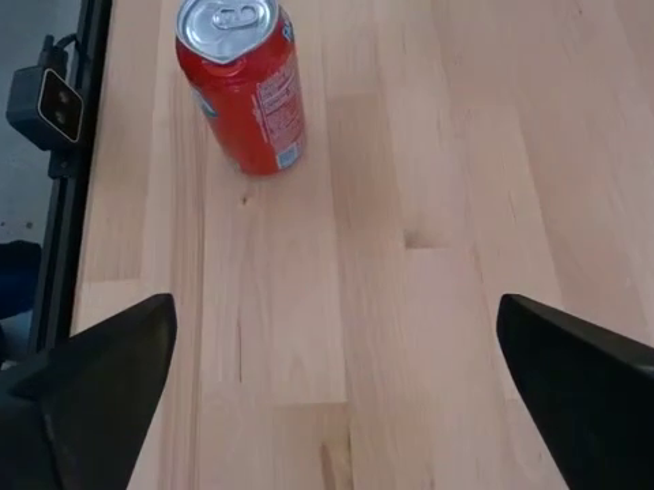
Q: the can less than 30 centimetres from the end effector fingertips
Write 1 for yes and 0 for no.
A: 1
